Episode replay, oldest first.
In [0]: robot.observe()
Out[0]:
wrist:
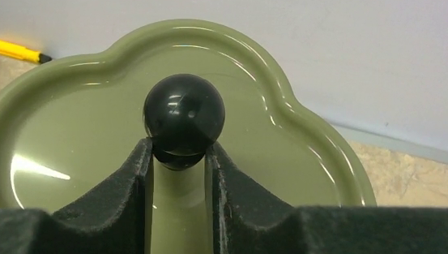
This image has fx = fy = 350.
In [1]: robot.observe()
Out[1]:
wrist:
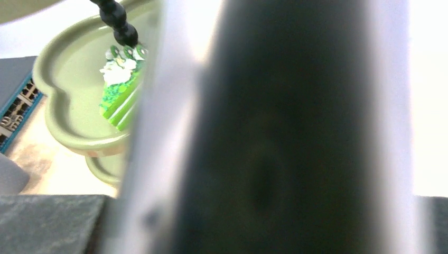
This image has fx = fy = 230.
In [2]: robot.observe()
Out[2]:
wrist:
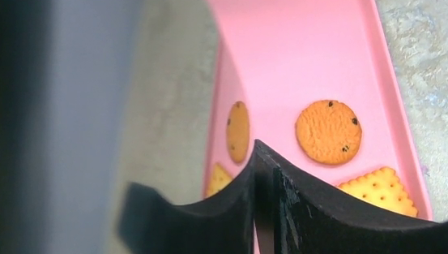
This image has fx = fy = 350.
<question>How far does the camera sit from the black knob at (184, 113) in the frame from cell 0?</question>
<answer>Roughly 0.124 m from the viewpoint.</answer>
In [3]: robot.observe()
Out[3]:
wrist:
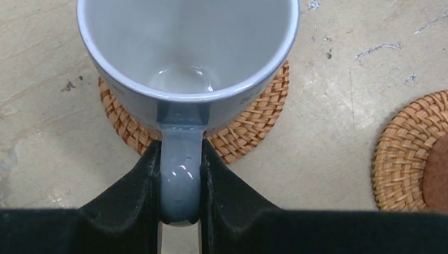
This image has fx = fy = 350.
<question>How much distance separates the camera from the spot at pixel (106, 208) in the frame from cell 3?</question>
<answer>Estimated at 0.079 m.</answer>
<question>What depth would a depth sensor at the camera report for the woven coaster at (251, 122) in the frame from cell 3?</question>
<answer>Its depth is about 0.198 m.</answer>
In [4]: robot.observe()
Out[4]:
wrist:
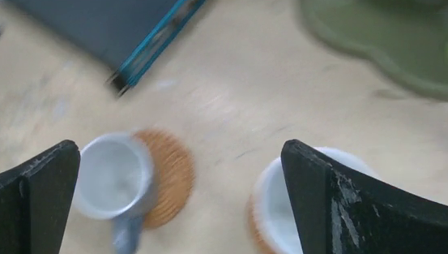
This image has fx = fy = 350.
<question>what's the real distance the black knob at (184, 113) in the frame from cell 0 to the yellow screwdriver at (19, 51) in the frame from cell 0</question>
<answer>Estimated: 0.484 m.</answer>
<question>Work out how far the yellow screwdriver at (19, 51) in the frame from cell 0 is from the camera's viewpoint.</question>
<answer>Around 0.493 m.</answer>
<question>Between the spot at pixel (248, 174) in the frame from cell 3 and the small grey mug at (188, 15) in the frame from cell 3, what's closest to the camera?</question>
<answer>The small grey mug at (188, 15) in the frame from cell 3 is nearer.</answer>
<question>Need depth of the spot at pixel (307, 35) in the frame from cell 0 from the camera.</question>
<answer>Close to 0.434 m.</answer>
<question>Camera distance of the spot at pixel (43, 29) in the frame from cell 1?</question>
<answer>The spot at pixel (43, 29) in the frame from cell 1 sits about 0.488 m away.</answer>
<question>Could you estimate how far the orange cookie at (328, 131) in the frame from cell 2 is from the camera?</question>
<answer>It's about 0.237 m away.</answer>
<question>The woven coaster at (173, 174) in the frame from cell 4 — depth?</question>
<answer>It's about 0.371 m away.</answer>
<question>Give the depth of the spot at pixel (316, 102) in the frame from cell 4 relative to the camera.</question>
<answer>Around 0.395 m.</answer>
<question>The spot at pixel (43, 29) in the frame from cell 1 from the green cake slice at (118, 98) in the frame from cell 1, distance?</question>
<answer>0.470 m</answer>
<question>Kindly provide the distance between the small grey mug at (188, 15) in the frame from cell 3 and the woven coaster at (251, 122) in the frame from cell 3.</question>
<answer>Around 0.074 m, point to point.</answer>
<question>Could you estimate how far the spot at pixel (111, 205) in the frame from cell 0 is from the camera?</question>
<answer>Approximately 0.078 m.</answer>
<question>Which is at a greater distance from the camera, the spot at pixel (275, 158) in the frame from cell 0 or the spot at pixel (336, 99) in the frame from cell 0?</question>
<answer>The spot at pixel (336, 99) in the frame from cell 0 is more distant.</answer>
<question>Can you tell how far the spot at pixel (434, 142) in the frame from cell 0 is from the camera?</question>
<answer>0.559 m, roughly.</answer>
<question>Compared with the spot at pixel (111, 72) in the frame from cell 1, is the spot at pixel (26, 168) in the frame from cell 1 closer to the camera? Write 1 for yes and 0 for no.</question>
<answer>0</answer>
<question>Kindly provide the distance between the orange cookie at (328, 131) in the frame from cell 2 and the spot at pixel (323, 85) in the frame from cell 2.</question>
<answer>I get 0.037 m.</answer>
